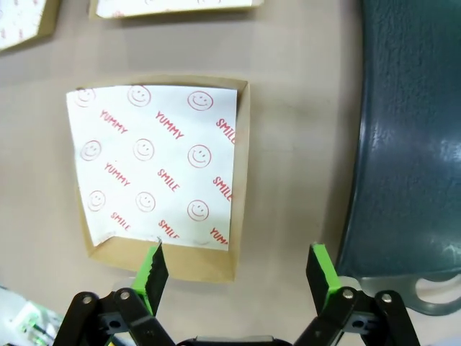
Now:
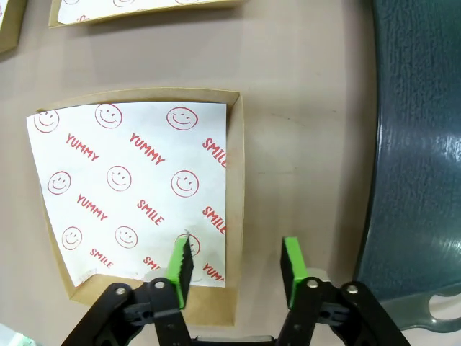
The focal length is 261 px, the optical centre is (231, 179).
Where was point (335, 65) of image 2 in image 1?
[330, 63]
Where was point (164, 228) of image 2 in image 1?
[179, 194]
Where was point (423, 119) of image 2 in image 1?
[408, 112]
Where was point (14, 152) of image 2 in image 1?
[47, 126]
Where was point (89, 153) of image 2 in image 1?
[119, 127]
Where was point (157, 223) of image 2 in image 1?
[173, 189]
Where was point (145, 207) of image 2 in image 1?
[164, 175]
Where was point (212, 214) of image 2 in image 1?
[220, 183]
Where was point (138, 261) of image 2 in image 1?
[154, 224]
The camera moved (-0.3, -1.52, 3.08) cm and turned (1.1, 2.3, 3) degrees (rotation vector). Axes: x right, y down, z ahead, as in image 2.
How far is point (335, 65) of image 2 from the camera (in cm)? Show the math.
Same point in image 1: (330, 63)
Lens distortion: too large to triangulate
Depth: about 14.7 cm
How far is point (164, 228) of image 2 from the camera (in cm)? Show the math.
Same point in image 1: (179, 194)
Lens distortion: small
Corrected for the turn = (179, 194) rotated by (-1.1, -2.3, -3) degrees = (169, 202)
Disparity in y = 202 - 228 = -26 px
Pixels from centre = 202 - 179 = 23 px
Depth = (focal length * move down - pixels from centre * move ahead) / disparity = (261 * (-1.52) - 23 * 3.08) / (-26) = (-396.72 - 70.84) / (-26) = -467.56 / (-26) = 18.0 cm
